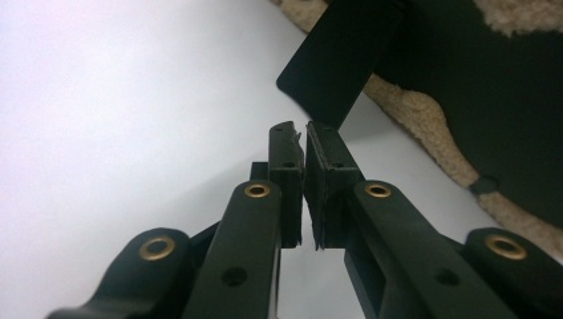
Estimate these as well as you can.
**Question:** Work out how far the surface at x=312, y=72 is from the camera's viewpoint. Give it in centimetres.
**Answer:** 17.7 centimetres

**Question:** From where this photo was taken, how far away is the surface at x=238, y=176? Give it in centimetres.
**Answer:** 14.6 centimetres

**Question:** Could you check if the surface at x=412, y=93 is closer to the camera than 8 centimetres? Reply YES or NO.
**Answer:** NO

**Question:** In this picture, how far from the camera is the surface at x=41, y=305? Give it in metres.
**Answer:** 0.106 metres

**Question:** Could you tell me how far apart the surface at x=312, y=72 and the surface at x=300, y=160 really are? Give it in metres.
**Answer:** 0.099 metres

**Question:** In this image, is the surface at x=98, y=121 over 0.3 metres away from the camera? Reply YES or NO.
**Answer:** NO

